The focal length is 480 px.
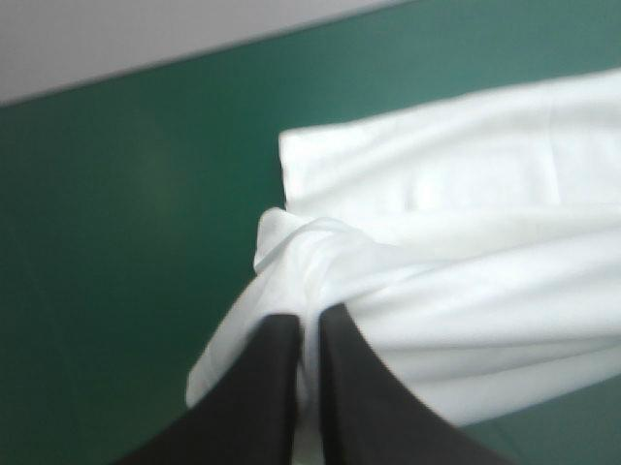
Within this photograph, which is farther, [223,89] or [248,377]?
[223,89]

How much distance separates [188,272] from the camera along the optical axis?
31.8 centimetres

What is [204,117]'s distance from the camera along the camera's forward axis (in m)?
0.353

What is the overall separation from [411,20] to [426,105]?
0.069 meters

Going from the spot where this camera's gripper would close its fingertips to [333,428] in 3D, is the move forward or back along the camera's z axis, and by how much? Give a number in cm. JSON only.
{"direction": "back", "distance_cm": 3.9}

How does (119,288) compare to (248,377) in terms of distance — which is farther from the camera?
(119,288)

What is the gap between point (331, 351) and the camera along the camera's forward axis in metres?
0.091

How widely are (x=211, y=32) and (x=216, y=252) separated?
17.7cm

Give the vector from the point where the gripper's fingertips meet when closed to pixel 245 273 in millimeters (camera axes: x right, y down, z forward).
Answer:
(-41, 11, 190)

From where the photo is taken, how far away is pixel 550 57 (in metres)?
0.318

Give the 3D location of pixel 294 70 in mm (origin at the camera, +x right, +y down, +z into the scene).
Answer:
(-9, -101, 351)

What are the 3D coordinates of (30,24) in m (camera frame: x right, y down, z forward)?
(-0.232, -0.155, 0.408)

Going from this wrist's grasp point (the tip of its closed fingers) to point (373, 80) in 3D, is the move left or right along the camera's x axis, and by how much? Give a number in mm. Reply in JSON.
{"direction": "right", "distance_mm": 45}

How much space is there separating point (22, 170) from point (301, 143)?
219 millimetres

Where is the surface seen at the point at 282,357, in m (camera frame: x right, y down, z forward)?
(-0.004, 0.027, 0.088)

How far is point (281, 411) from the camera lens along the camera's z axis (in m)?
0.072

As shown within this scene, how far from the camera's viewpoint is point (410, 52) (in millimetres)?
337

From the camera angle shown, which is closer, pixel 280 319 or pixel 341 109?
pixel 280 319

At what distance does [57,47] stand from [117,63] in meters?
0.058

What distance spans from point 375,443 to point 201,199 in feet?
0.934

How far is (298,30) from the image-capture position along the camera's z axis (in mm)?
361

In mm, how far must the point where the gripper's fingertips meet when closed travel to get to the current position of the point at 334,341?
27

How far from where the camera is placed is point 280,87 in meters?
0.349

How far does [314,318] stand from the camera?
11.1 centimetres

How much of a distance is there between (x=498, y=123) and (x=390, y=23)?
0.111 m
